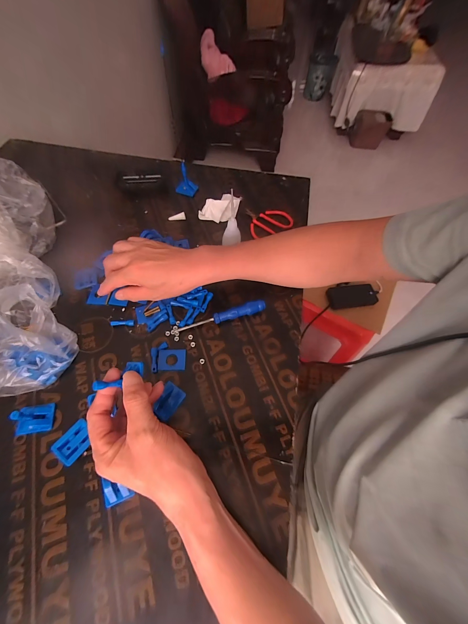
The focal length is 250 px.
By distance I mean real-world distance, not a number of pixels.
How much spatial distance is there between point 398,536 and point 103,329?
1.502 ft

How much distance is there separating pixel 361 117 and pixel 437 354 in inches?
91.54

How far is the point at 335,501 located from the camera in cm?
36.3

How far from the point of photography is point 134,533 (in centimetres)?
26.7

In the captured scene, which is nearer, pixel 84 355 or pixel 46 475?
pixel 46 475

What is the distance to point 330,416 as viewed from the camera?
43.1cm

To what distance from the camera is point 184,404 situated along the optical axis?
1.099 ft

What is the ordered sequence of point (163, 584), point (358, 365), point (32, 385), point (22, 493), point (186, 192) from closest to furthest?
point (163, 584), point (22, 493), point (32, 385), point (358, 365), point (186, 192)

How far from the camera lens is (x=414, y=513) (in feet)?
0.842

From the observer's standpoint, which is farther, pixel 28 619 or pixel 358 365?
pixel 358 365

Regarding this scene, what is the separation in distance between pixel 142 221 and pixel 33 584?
0.540 meters

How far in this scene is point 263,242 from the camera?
15.15 inches

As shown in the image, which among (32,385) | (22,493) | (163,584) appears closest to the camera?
(163,584)

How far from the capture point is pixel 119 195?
52.7 cm

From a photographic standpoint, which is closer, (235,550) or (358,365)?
(235,550)

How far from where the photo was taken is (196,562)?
206mm

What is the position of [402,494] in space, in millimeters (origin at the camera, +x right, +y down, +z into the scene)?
(181, 198, 272)

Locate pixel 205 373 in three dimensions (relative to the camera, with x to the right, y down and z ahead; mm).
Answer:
(-43, 91, 361)

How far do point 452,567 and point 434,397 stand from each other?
5.72 inches

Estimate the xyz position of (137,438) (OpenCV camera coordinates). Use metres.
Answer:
(-0.092, 0.120, 0.225)

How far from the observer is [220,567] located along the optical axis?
19.9cm

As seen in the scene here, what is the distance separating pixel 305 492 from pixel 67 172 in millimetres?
845

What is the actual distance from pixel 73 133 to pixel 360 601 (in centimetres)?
229.2
